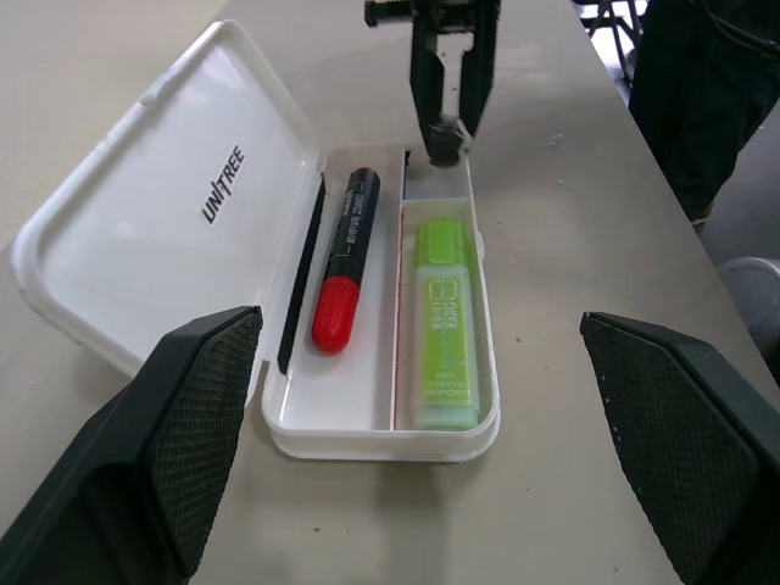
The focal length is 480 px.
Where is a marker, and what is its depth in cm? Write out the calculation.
Position in the image: (341, 262)
Opposite edges: (329, 256), (365, 265)
Apparent span = sqrt((365 - 329)^2 + (265 - 256)^2) = 37 px
Physical span: about 1.7 cm
Depth = focal length * physical span / apparent span = 480 * 1.7 / 37 = 22.1 cm
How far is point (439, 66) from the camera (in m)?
0.228
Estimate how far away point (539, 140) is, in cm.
28.5
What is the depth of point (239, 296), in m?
0.193
